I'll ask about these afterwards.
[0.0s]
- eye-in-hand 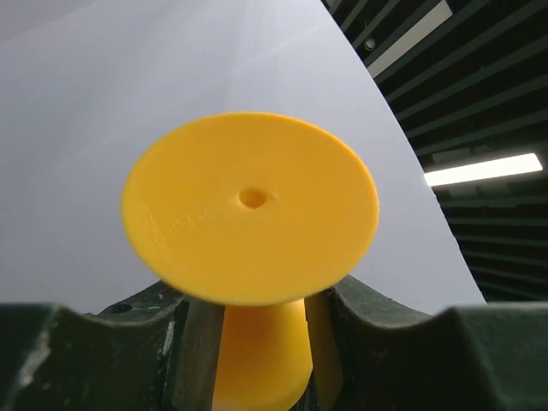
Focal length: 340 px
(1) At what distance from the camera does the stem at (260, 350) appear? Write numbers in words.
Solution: One hundred forty-six millimetres
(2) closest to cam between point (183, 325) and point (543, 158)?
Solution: Point (183, 325)
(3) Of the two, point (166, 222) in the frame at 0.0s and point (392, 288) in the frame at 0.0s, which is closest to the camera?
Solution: Point (166, 222) in the frame at 0.0s
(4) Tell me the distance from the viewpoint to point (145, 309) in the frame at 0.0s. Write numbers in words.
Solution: Seventy-eight millimetres
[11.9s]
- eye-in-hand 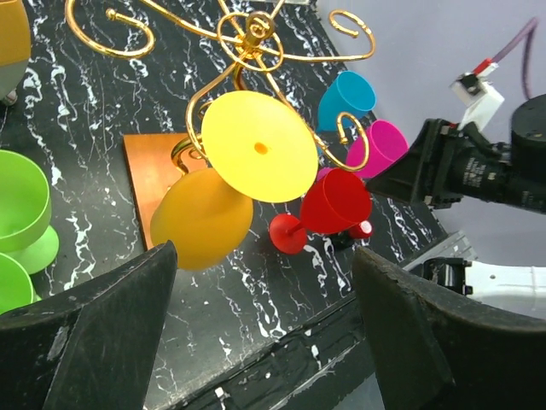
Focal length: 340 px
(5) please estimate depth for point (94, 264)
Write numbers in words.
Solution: Four hundred thirty-nine millimetres
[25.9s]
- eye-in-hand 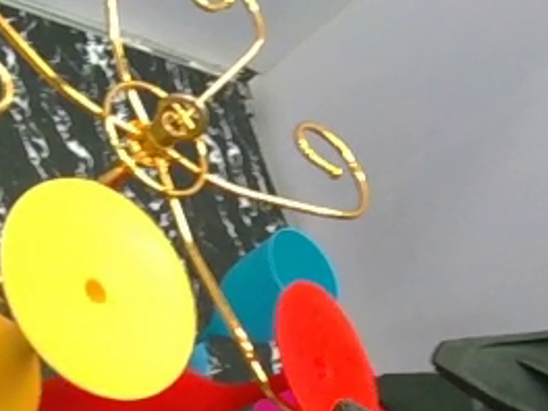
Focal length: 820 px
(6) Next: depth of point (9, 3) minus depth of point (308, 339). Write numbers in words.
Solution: Five hundred twenty-one millimetres
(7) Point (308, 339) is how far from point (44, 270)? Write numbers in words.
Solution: One hundred thirty-three millimetres
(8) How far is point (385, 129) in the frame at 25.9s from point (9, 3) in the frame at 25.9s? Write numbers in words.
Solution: Four hundred sixty-two millimetres
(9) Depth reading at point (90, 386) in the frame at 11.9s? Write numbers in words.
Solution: Seventy-nine millimetres
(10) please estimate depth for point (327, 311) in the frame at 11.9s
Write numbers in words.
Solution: Five hundred sixty-eight millimetres
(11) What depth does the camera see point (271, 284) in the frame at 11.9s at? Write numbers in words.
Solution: Five hundred forty-two millimetres
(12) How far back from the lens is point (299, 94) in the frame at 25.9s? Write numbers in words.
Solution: One thousand one hundred thirty-eight millimetres
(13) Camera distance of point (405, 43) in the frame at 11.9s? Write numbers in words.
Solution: Seven hundred eighty-one millimetres
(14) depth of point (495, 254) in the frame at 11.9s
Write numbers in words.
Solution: Seven hundred forty millimetres
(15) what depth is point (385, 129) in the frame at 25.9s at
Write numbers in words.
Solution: One thousand thirty-six millimetres
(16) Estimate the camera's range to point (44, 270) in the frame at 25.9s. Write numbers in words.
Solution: Two hundred thirty-eight millimetres
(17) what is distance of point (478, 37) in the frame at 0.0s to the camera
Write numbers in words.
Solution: One thousand eight hundred thirteen millimetres
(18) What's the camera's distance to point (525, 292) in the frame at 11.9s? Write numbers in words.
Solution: Four hundred seventy-two millimetres
